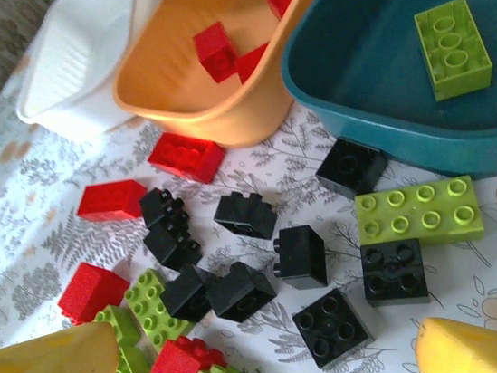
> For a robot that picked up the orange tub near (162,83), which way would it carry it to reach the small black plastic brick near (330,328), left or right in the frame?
Right.
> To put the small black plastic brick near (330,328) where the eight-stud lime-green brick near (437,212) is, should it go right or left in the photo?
Right.
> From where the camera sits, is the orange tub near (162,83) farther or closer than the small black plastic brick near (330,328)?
Farther.
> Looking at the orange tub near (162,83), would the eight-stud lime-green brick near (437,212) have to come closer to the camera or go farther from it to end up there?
Farther.
